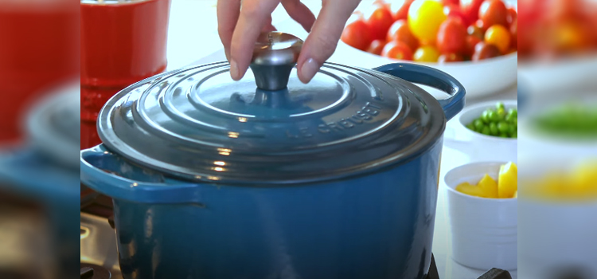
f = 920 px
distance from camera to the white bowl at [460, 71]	1056 mm
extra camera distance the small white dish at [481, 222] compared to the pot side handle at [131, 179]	157 mm
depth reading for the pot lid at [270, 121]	620 mm
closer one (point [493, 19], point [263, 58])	point [263, 58]
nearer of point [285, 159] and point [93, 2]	point [285, 159]
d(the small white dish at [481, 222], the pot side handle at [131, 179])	311 mm
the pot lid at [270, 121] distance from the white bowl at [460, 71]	486 mm
